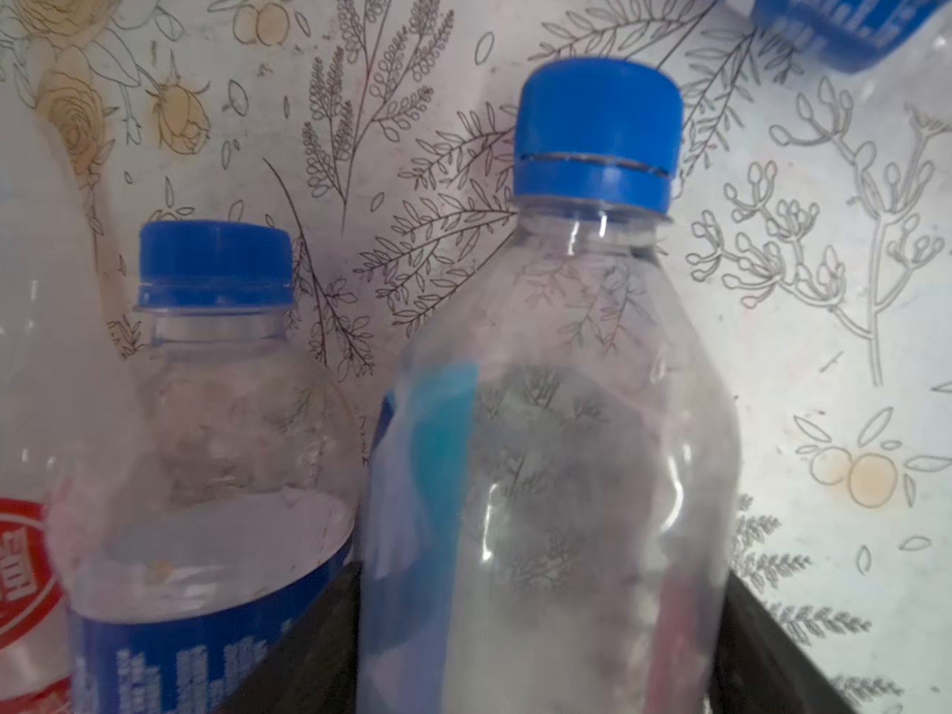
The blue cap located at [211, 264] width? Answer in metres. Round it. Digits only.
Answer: 0.02
